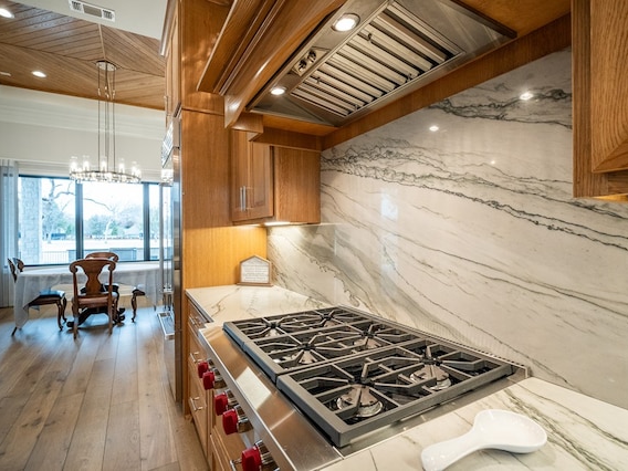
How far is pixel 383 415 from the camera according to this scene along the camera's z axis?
631mm

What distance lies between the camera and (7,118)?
5.24 metres

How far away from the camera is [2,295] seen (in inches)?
206

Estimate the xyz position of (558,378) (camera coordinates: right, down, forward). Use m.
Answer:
(0.60, 0.35, 0.79)

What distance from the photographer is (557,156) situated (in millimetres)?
800

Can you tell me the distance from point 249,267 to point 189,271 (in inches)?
15.8

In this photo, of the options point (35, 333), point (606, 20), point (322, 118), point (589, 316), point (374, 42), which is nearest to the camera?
point (606, 20)

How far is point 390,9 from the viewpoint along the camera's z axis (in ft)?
2.62

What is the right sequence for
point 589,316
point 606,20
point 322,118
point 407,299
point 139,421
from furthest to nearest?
point 139,421
point 322,118
point 407,299
point 589,316
point 606,20

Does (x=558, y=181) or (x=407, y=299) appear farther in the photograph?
(x=407, y=299)

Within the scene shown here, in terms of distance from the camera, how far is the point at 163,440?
2.00 m

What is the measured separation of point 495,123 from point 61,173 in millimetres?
6890

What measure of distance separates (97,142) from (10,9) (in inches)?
118

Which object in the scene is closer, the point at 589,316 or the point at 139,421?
the point at 589,316

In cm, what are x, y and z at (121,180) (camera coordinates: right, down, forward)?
(-278, -79, 471)

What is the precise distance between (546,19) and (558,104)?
21cm

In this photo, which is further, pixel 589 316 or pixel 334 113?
pixel 334 113

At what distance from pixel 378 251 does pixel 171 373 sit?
76.9 inches

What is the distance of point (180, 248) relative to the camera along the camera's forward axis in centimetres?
221

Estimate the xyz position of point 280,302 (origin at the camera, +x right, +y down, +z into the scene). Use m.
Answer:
(-0.19, 0.37, 1.80)

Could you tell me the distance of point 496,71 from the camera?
936 mm

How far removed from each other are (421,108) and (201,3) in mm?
1915

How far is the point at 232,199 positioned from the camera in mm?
2313
